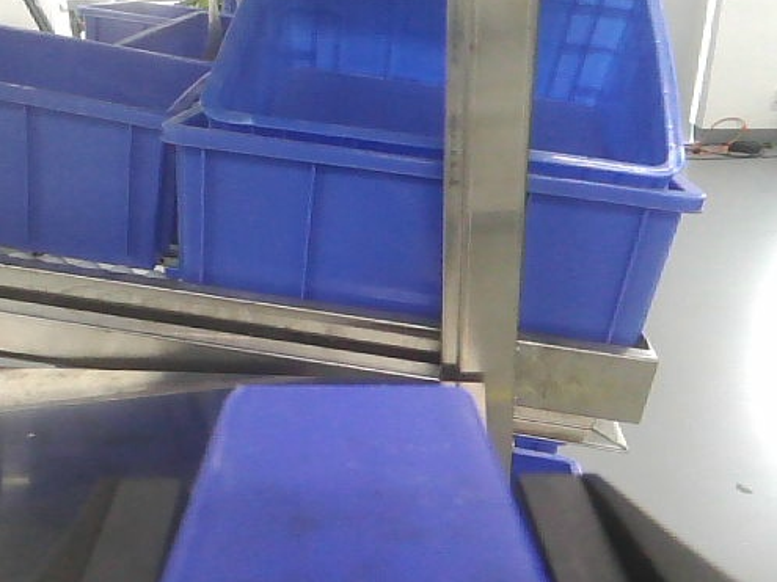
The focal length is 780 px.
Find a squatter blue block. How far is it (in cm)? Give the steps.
Location: (355, 574)
Edges: (171, 552), (537, 552)
Apparent size = 537 − 171 = 366 px
True size ≈ 4.2 cm
Distance = focal length × true size ÷ apparent size = 780 × 4.2 ÷ 366 = 9.0 cm
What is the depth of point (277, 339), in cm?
71.3
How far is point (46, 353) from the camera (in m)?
0.705
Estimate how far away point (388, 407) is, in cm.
11.9
